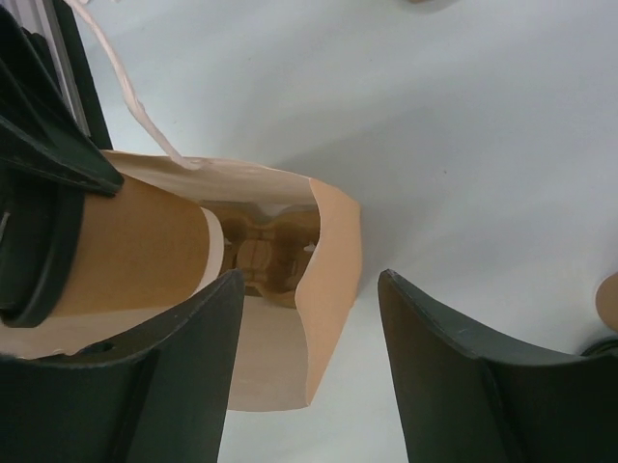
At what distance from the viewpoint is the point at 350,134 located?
17.49 inches

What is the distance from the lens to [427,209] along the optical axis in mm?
425

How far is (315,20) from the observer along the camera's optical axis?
45.7cm

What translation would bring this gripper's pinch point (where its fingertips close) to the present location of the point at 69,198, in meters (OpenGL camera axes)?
(-0.098, 0.031, -0.002)

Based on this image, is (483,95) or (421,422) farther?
(483,95)

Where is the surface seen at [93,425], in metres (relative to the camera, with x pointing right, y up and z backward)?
(-0.032, -0.028, -0.055)

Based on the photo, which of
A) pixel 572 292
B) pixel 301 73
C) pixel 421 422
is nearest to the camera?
pixel 421 422

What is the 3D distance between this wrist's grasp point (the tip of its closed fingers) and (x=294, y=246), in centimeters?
28.5

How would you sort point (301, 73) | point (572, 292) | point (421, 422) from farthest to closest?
1. point (301, 73)
2. point (572, 292)
3. point (421, 422)

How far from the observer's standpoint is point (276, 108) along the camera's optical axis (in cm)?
46.2

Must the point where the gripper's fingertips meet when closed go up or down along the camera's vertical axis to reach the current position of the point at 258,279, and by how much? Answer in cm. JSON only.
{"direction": "down", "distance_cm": 3.1}

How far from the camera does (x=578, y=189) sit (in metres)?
0.396

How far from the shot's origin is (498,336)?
0.272ft

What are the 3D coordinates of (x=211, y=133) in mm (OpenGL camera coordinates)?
(-128, 128, -478)

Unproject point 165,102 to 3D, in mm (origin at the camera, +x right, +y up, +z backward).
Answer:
(-194, 173, -492)

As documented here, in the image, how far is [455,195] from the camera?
16.53 inches

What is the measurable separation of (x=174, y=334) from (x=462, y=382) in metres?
0.061

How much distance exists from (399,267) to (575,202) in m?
0.198

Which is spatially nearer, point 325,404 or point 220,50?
point 325,404

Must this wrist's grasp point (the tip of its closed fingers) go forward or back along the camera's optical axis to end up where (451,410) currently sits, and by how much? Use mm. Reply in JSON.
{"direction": "back", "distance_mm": 78}

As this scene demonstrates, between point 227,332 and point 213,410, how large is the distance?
2.4 centimetres

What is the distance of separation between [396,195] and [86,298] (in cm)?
33.6

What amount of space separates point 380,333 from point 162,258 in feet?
0.982

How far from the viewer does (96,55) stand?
515mm

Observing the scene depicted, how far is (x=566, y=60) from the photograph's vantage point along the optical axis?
0.402 meters

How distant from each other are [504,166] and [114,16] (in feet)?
1.774

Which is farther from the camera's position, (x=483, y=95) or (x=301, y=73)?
(x=301, y=73)
